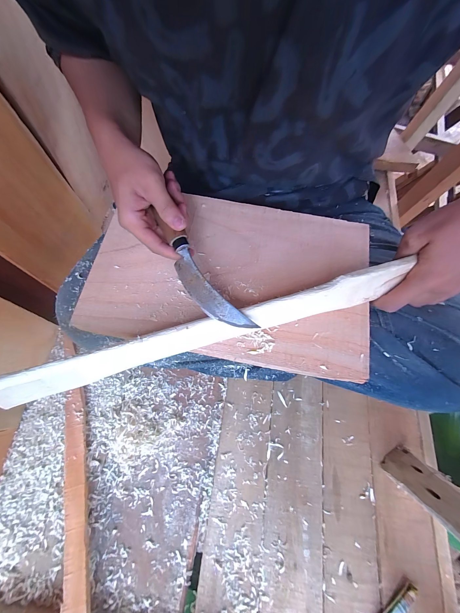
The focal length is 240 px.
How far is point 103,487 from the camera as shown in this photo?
375mm

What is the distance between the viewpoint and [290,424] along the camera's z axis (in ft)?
1.456

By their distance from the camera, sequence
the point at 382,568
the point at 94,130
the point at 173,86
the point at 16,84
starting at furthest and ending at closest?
1. the point at 382,568
2. the point at 16,84
3. the point at 94,130
4. the point at 173,86

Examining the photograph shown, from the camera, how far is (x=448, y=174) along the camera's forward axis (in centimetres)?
54.7

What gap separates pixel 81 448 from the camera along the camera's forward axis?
14.52 inches

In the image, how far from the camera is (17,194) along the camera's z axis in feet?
1.057

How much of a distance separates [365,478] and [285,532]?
157 millimetres

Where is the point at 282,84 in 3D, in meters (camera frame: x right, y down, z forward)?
(0.040, -0.174, 0.193)

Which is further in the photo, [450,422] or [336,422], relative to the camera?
[450,422]

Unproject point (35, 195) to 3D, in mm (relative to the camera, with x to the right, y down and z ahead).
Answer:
(-296, -169, 351)

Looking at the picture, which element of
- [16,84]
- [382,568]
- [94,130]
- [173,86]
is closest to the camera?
[173,86]

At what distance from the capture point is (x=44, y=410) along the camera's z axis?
39.8 cm

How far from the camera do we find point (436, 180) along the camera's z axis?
0.572 metres

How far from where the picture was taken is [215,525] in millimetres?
375

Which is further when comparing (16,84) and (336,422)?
(336,422)

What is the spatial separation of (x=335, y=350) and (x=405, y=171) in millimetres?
641

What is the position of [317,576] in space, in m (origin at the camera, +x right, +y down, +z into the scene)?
(0.125, 0.395, 0.367)

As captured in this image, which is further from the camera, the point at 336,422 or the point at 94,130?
the point at 336,422

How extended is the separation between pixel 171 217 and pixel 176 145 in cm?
14.7

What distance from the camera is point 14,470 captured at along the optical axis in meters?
0.363

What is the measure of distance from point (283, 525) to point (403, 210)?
72.7 cm

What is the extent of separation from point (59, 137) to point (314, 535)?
0.756 metres

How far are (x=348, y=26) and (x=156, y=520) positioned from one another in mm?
583
